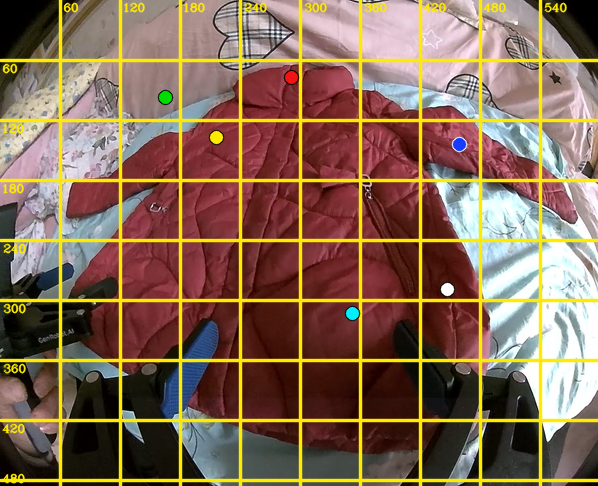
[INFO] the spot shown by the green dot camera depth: 47 cm
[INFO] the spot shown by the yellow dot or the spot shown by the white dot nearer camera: the spot shown by the white dot
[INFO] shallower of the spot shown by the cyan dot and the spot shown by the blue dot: the spot shown by the cyan dot
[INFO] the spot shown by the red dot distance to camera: 39 cm
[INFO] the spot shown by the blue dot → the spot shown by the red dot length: 36 cm
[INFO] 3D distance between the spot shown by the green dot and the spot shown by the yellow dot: 36 cm
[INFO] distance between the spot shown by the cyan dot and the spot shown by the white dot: 8 cm
